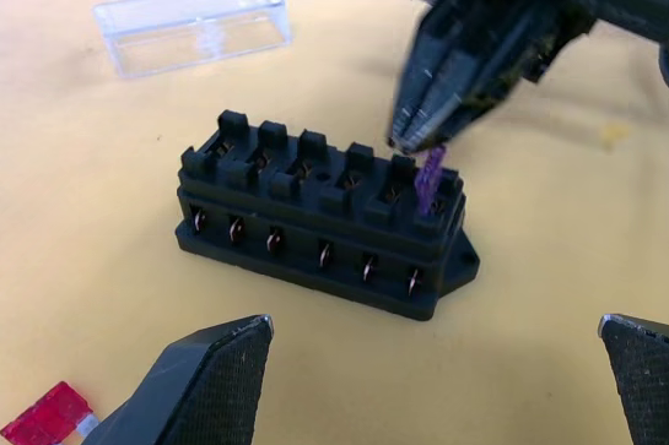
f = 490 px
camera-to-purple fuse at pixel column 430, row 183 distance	151 millimeters
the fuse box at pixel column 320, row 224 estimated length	104 millimeters
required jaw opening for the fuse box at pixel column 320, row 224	48 millimeters
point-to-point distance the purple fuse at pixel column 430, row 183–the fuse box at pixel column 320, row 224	37 millimeters
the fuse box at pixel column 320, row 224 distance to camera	154 millimeters
